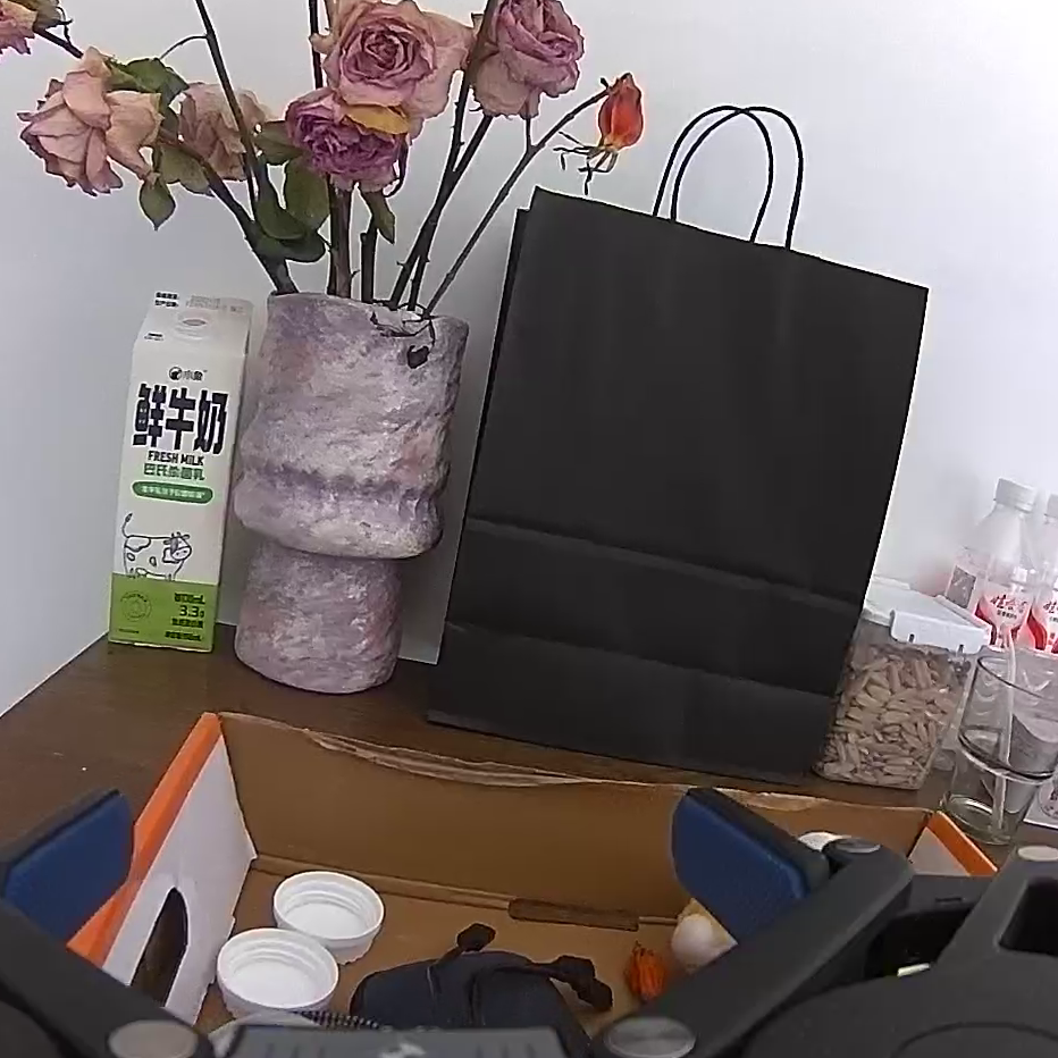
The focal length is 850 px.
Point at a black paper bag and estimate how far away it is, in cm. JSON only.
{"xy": [697, 402], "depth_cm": 46.8}
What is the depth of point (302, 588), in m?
0.52
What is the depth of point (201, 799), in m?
0.29
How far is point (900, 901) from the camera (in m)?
0.08
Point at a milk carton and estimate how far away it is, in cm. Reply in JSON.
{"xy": [193, 341], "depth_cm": 50.6}
